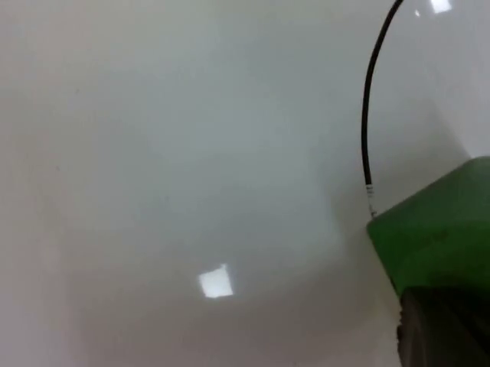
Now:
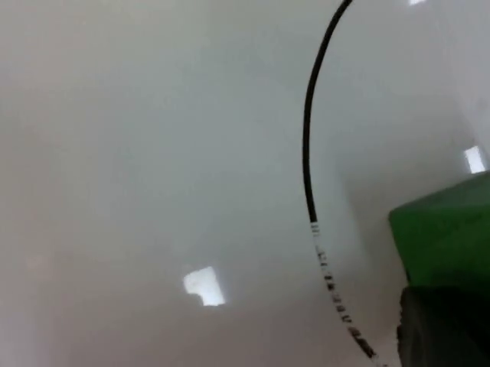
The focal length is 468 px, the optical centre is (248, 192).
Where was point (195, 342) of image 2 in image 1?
[263, 284]
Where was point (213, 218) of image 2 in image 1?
[280, 178]
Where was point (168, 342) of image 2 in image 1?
[240, 282]
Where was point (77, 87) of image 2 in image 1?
[171, 58]
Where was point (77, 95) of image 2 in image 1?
[171, 65]
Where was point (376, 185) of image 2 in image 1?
[423, 159]
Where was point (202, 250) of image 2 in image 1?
[270, 205]
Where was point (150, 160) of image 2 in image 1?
[229, 124]
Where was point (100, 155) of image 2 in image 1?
[188, 117]
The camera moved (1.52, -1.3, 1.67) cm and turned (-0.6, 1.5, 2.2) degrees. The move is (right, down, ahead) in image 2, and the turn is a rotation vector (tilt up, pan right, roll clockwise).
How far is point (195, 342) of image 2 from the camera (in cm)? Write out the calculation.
Match in image 1: (263, 284)
Lens distortion: small
Corrected for the turn = (263, 284) rotated by (0.6, -1.5, -2.2) degrees = (254, 278)
Parallax in y = 278 - 342 = -64 px
Pixels from centre = 278 - 192 = 86 px
Depth = (focal length * move down - pixels from centre * move ahead) / parallax = (468 * (-1.3) - 86 * 1.67) / (-64) = (-608.4 - 143.62) / (-64) = -752.02 / (-64) = 11.8 cm
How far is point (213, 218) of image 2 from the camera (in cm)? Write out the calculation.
Match in image 1: (280, 178)
Lens distortion: small
Corrected for the turn = (280, 178) rotated by (0.6, -1.5, -2.2) degrees = (267, 172)
Parallax in x = 267 - 213 = 54 px
Pixels from centre = 267 - 248 = 19 px
Depth = (focal length * move right - pixels from centre * move ahead) / parallax = (468 * 1.52 - 19 * 1.67) / 54 = (711.36 - 31.73) / 54 = 679.63 / 54 = 12.6 cm
